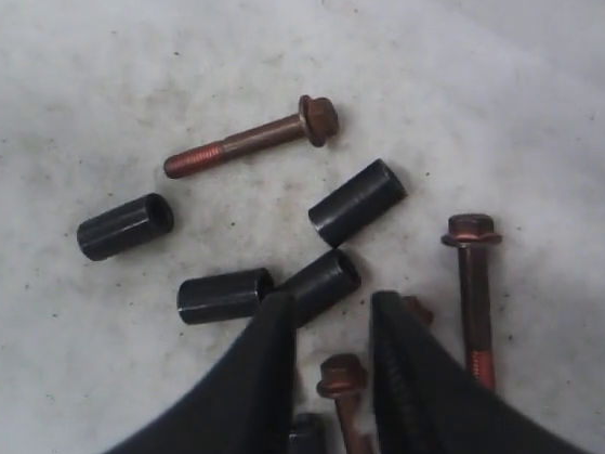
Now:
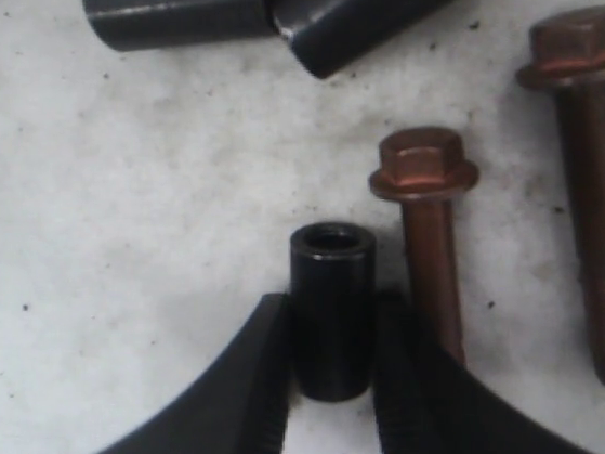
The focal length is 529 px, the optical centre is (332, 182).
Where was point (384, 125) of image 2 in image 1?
[324, 353]
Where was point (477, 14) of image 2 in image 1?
[363, 298]
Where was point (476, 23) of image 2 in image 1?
[363, 302]
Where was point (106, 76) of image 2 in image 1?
[181, 333]
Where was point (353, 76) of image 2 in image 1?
[307, 328]
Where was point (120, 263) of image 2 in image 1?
hidden
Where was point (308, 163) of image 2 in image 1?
hidden
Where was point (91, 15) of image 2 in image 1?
[181, 311]
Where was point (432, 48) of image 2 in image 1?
[344, 314]
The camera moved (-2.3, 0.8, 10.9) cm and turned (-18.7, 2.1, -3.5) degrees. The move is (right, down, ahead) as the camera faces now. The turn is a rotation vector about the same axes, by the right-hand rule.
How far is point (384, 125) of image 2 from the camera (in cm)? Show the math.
Same point in image 1: (324, 353)
Lens distortion: small
With the camera's turn undone = (324, 353) rotated by (18.7, -2.1, 3.5) degrees = (300, 174)
Shift in x = 300 - 384 = -84 px
Pixels from centre = 300 - 332 = -32 px
Depth = (focal length * move right - pixels from centre * move ahead) / shift = (529 * (-2.3) - (-32) * 10.9) / (-84) = (-1216.7 - (-348.8)) / (-84) = -867.9 / (-84) = 10.3 cm
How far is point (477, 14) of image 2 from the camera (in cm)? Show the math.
Same point in image 1: (363, 298)
Lens distortion: small
With the camera's turn undone = (363, 298) rotated by (18.7, -2.1, 3.5) degrees = (341, 124)
Shift in x = 341 - 477 = -136 px
Pixels from centre = 341 - 332 = 9 px
Depth = (focal length * move right - pixels from centre * move ahead) / shift = (529 * (-2.3) - 9 * 10.9) / (-136) = (-1216.7 - 98.1) / (-136) = -1314.8 / (-136) = 9.7 cm
